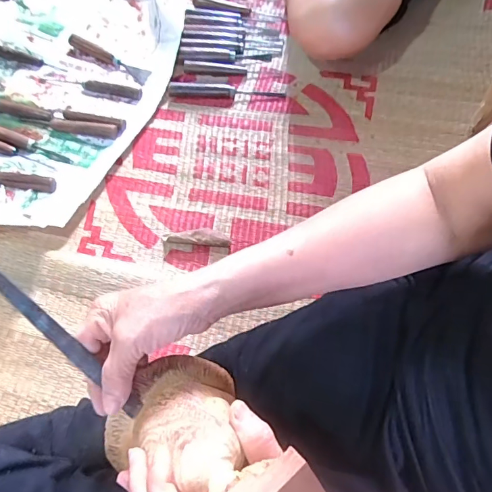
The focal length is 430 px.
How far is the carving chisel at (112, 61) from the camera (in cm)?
74.9
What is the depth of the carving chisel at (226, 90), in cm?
70.3
